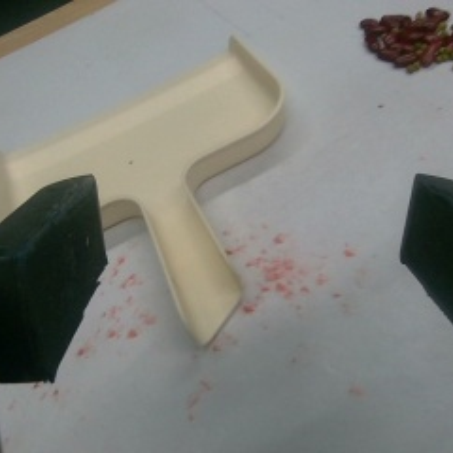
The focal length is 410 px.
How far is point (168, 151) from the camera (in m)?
0.246
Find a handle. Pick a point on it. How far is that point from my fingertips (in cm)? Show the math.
Where the fingertips would meet: pixel (250, 209), depth ≈ 10.8 cm
Handle: pixel (202, 278), depth ≈ 19.0 cm
Ahead = object depth - fingertip depth = 19.0 - 10.8 = 8.2 cm
Right of the fingertips ≈ -1.8 cm
Down from the fingertips ≈ 2.8 cm
Distance = sqrt(ahead^2 + right^2 + down^2) = sqrt(8.2^2 + (-1.8)^2 + 2.8^2) = 8.8 cm
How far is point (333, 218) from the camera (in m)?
0.194
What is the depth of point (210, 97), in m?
0.267
